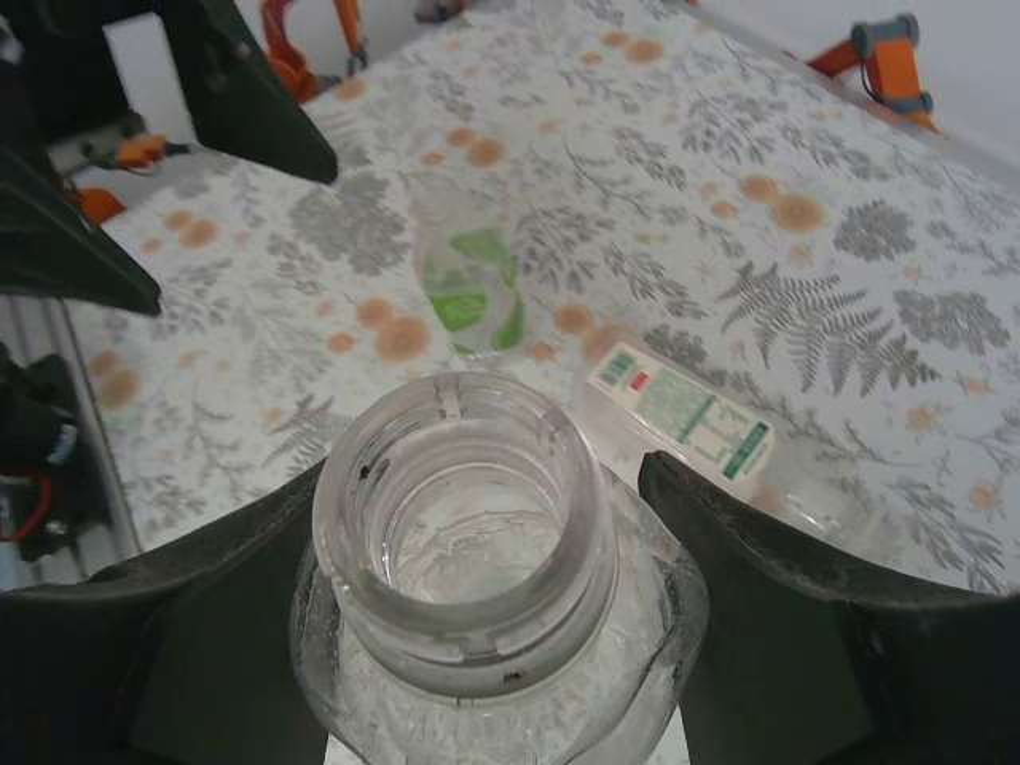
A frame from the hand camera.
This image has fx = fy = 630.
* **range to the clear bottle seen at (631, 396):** 0.391 m
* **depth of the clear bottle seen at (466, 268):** 0.403 m
